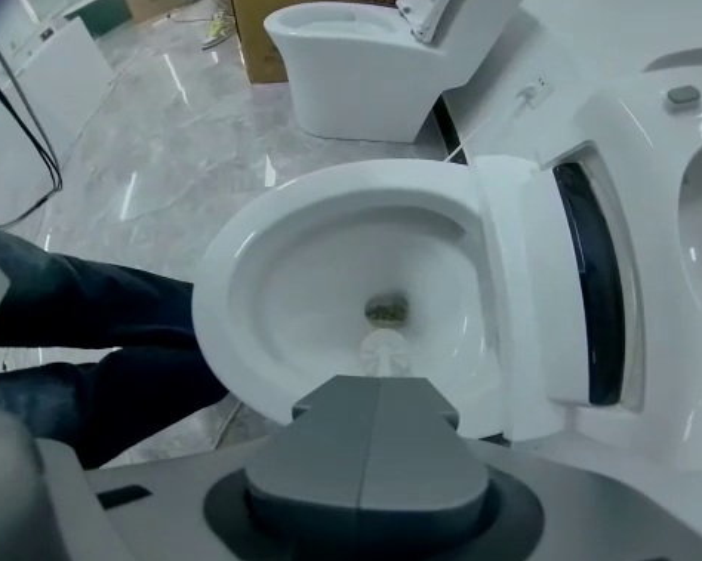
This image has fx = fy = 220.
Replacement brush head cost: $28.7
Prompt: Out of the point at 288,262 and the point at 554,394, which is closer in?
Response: point at 554,394

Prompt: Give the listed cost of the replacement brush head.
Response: The replacement brush head costs $28.7.

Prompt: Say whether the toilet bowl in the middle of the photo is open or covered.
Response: The toilet bowl is open.

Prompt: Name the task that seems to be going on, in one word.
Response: Cleaning

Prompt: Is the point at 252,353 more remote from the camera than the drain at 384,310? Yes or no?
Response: no

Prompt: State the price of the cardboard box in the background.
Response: Can't tell from the photo.

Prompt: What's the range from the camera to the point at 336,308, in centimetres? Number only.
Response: 43.5

